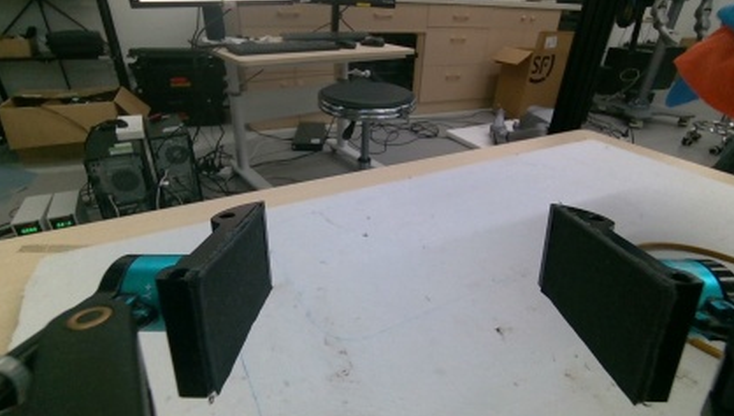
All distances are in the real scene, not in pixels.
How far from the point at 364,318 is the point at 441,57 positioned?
9.521 feet

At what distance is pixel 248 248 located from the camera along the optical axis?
9.1cm

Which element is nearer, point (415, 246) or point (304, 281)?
point (304, 281)

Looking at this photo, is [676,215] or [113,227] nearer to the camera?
[113,227]

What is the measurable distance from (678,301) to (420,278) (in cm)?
27.3

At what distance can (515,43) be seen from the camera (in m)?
3.061

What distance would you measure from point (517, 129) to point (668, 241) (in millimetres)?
2413

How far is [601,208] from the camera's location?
45.0 cm

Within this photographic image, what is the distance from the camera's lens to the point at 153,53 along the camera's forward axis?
2.407 m

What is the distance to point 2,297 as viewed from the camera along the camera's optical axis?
1.022 feet

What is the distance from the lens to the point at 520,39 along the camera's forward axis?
120.62 inches

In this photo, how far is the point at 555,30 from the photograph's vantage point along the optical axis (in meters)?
3.138

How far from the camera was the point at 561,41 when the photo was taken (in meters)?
2.855

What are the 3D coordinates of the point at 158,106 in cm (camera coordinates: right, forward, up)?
(-139.1, 254.0, 68.0)

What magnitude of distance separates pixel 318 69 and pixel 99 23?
1497 millimetres

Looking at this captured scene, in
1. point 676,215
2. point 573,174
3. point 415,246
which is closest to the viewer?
point 415,246

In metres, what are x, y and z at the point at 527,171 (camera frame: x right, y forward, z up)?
(0.229, 0.541, 0.052)

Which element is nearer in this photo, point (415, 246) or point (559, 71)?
point (415, 246)

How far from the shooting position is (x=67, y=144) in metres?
2.059

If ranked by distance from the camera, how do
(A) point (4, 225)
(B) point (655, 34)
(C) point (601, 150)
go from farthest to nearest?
(B) point (655, 34) > (A) point (4, 225) > (C) point (601, 150)

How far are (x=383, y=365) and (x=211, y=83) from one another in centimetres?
272.2

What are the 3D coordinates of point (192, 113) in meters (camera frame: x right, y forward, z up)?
(-1.205, 2.624, 0.653)

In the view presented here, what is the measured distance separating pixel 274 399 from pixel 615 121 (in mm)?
3893
